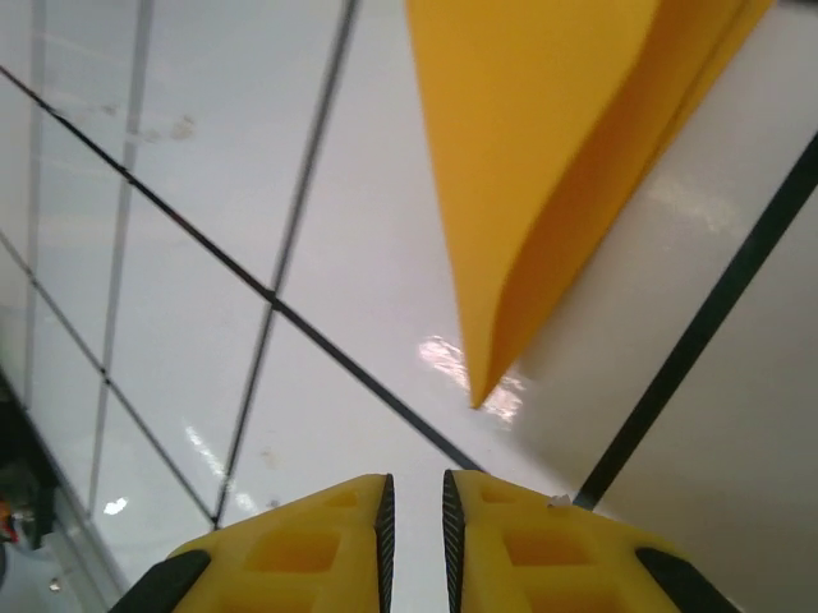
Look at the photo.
Distance from the fingertips to the part-folded orange-yellow paper seen at [555, 98]: 3.0 inches.
